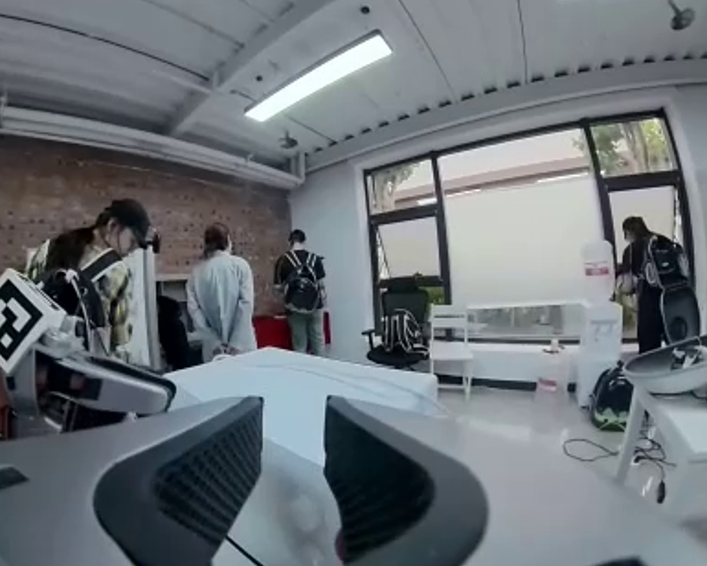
**Question:** Using depth, how far is pixel [219, 45] from pixel [272, 72]?
**Answer:** 1.7 feet.

**Question:** dist pixel [78, 351] to pixel [377, 160]?
**Answer:** 12.0 feet.

**Question:** Pixel [272, 72] or pixel [224, 328], which one's closer?
**Answer:** Pixel [224, 328].

**Question:** pixel [228, 267] vs pixel [377, 160], which is further away
**Answer:** Pixel [377, 160].

